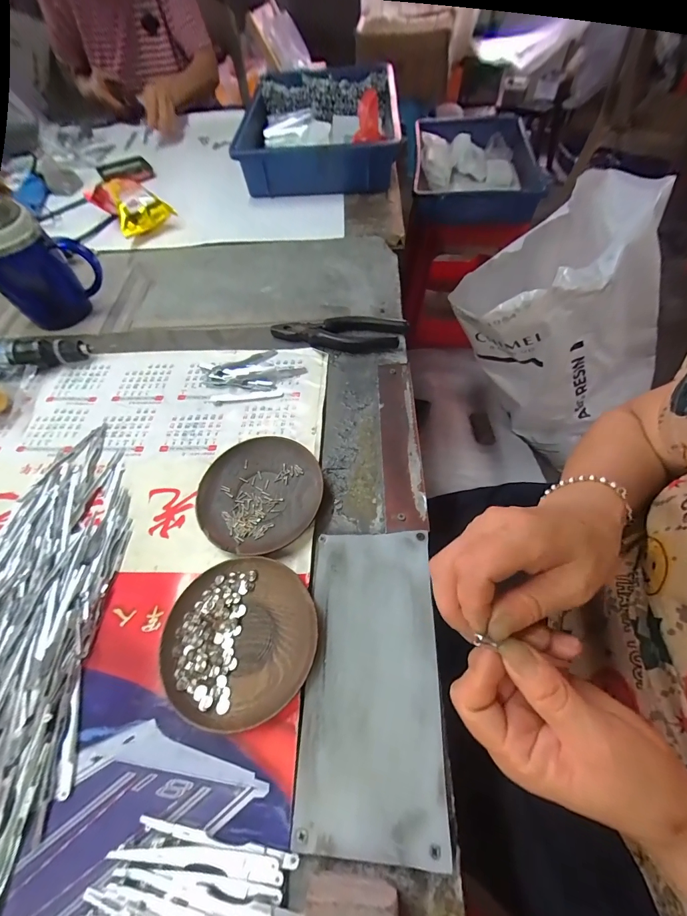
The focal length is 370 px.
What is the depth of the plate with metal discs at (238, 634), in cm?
28.5
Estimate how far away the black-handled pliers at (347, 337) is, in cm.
45.8
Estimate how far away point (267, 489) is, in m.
0.340
